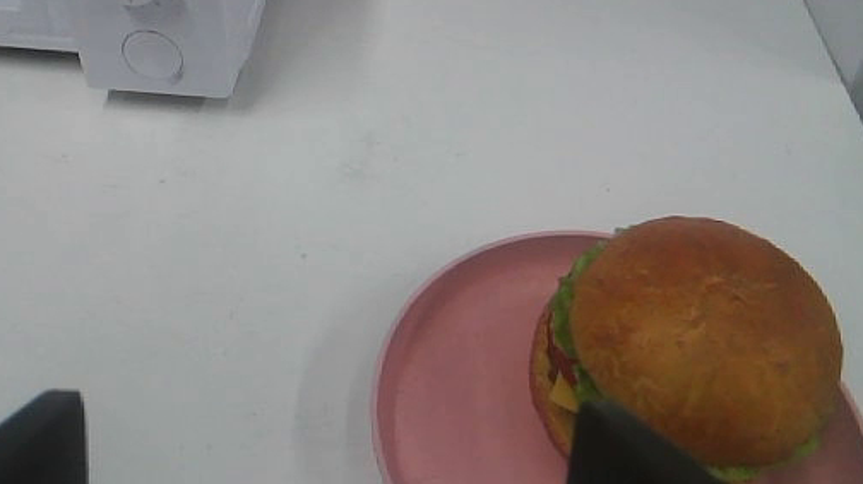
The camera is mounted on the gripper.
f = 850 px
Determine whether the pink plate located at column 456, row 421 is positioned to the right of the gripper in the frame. yes
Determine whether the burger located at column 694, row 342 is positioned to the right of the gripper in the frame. yes
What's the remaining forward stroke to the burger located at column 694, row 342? about 159 millimeters
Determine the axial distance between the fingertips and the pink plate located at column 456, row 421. about 237 millimeters
